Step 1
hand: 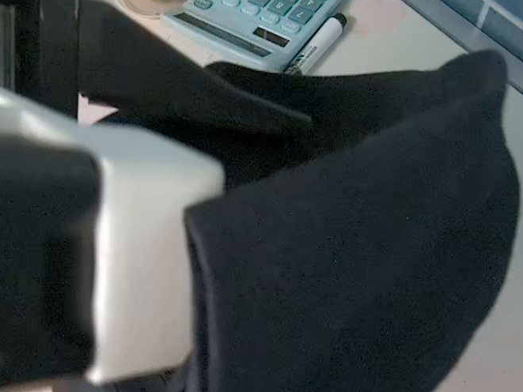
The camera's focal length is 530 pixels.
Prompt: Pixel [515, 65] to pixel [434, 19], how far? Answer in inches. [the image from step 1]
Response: 3.2 inches

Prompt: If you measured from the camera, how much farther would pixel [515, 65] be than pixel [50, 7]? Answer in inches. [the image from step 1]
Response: 15.1 inches

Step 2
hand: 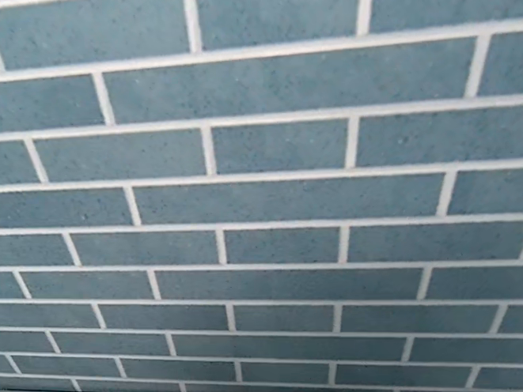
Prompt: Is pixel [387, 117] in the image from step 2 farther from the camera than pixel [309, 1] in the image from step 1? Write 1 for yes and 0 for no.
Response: 0

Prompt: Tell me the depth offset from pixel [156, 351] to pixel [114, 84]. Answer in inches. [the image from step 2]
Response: -6.5 inches

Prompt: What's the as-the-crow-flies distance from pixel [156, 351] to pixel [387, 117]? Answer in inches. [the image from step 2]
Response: 11.7 inches

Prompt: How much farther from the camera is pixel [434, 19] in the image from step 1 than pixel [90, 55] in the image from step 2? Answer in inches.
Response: 8.6 inches

